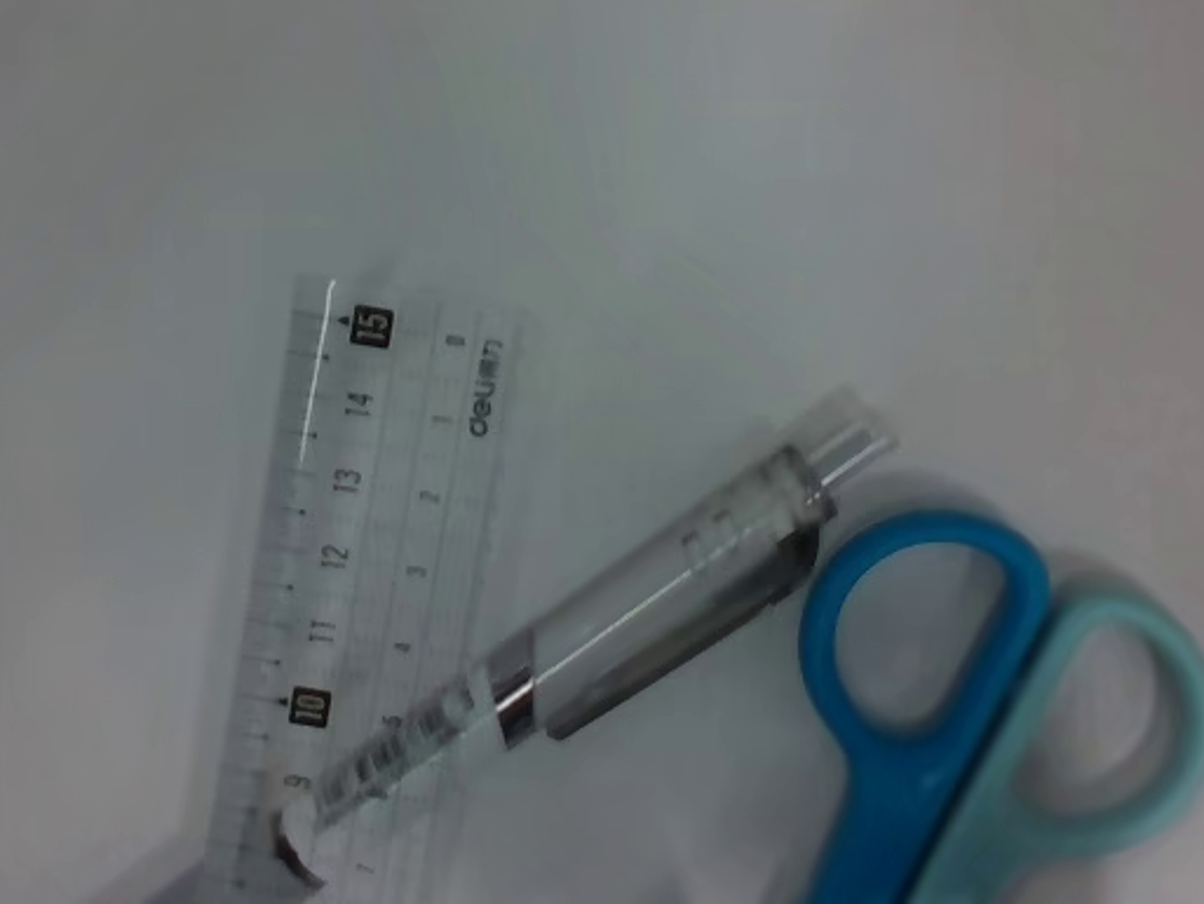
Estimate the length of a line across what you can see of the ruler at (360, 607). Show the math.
Physical size: about 3.0 cm
Edge pixels: (251, 589), (473, 626)
Size in the image = sqrt((473 - 251)^2 + (626 - 589)^2) = 225 px
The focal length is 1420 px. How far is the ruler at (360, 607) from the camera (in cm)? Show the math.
Distance = focal length * physical size / size in the image = 1420 * 3.0 / 225 = 18.9 cm
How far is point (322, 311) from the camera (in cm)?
19.2
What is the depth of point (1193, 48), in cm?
18.3
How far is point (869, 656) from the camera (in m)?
0.186
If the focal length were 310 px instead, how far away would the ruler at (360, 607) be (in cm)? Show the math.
Distance = focal length * physical size / size in the image = 310 * 3.0 / 225 = 4.1 cm
